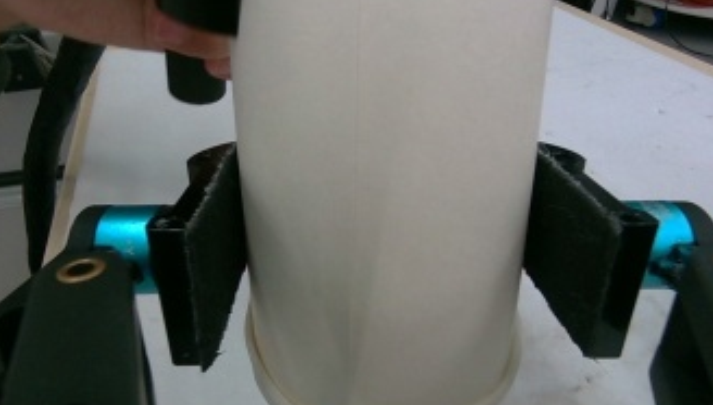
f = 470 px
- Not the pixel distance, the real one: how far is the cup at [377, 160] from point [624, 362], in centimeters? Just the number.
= 17.3
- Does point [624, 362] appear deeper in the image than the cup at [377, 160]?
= yes
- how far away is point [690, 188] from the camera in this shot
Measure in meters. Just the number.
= 0.286
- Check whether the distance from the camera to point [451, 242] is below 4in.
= yes
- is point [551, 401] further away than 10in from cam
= no
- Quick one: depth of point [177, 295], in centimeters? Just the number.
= 7.7
